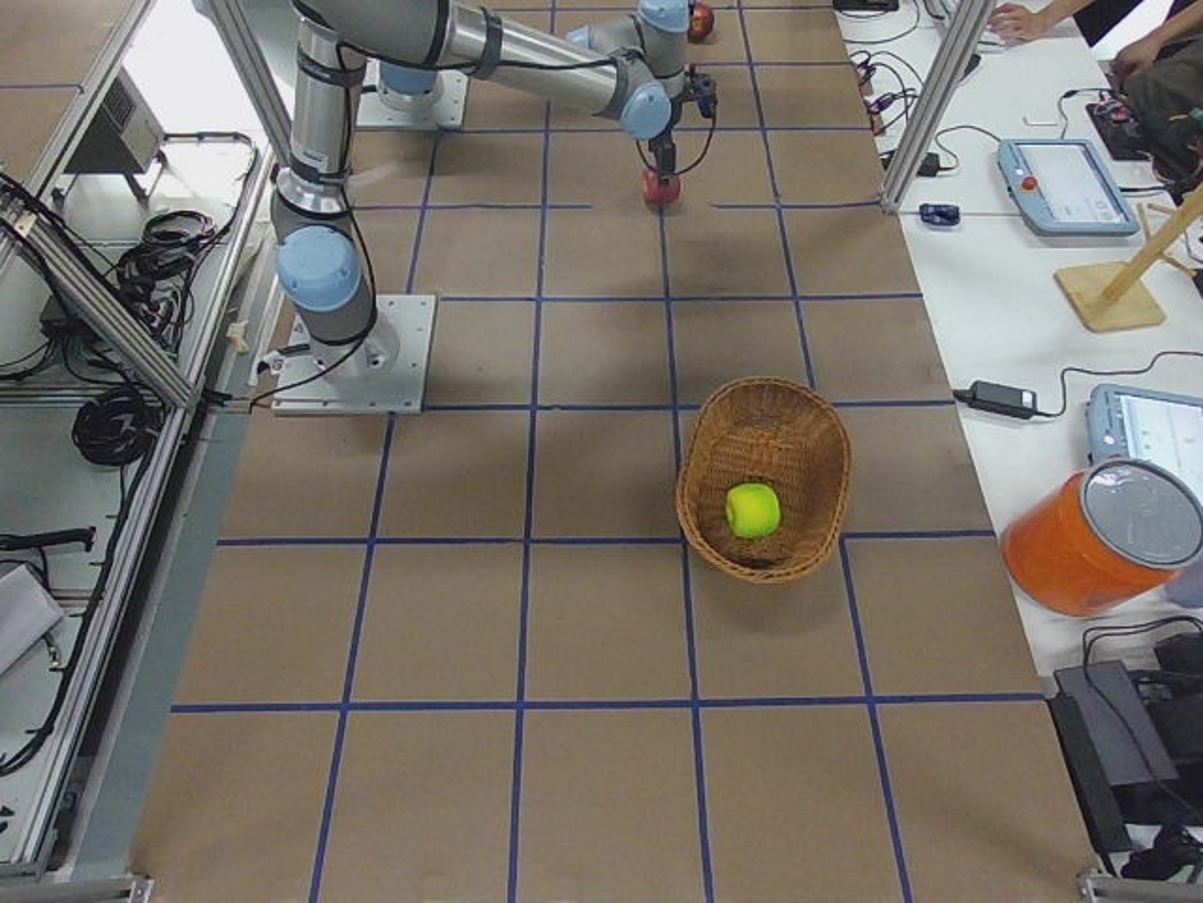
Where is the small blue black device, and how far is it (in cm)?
(929, 213), 149.4 cm
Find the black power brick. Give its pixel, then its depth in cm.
(991, 397), 125.5 cm
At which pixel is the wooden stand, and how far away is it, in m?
(1121, 294), 1.363 m
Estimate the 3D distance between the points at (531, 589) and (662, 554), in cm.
20.5
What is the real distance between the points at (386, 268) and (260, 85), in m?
0.355
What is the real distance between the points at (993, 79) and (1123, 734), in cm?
158.7
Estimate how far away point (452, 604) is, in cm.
101.7
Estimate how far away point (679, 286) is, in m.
1.308
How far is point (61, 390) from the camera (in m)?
1.978
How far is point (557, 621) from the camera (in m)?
1.002
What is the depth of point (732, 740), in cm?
92.1
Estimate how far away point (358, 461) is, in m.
1.133
